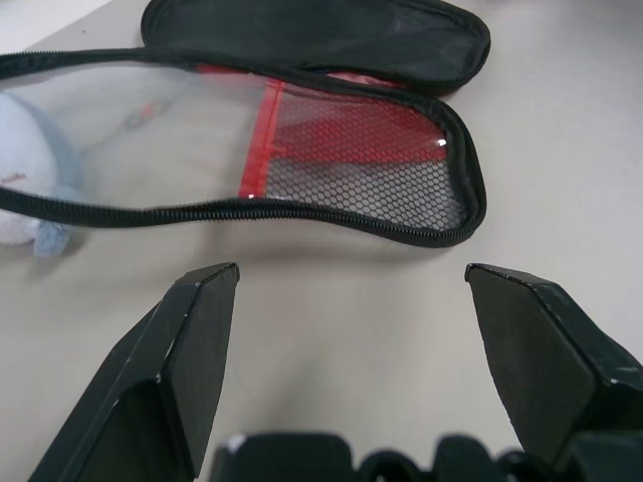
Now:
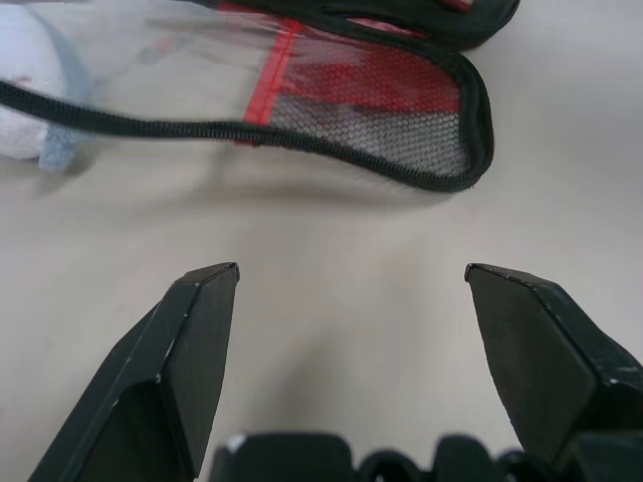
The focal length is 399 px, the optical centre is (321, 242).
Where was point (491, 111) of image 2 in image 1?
[478, 157]
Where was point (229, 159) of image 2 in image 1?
[225, 225]
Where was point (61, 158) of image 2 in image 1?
[57, 243]
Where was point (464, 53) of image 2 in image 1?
[444, 99]
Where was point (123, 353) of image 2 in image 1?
on the gripper
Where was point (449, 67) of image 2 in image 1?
[432, 115]
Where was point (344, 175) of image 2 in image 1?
[341, 234]
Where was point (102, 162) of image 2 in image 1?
[96, 239]
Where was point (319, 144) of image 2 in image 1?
[315, 210]
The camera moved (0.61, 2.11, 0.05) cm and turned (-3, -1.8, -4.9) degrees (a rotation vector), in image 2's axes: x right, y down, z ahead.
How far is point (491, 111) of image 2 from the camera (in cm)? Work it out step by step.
Match in image 1: (478, 157)
Lens distortion: small
With the camera's turn undone = (478, 157) rotated by (3, 1.8, 4.9) degrees = (502, 148)
Disparity in y = 148 - 111 = 37 px
Pixels from centre = 148 - 242 = -94 px
Depth = (focal length * move down - pixels from centre * move ahead) / disparity = (399 * 2.11 - (-94) * 0.05) / 37 = (841.89 - (-4.7)) / 37 = 846.59 / 37 = 22.9 cm
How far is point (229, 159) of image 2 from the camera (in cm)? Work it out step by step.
Match in image 1: (225, 225)
Lens distortion: small
With the camera's turn undone = (225, 225) rotated by (3, 1.8, 4.9) degrees = (240, 197)
Disparity in y = 197 - 159 = 38 px
Pixels from centre = 197 - 242 = -45 px
Depth = (focal length * move down - pixels from centre * move ahead) / disparity = (399 * 2.11 - (-45) * 0.05) / 38 = (841.89 - (-2.25)) / 38 = 844.14 / 38 = 22.2 cm
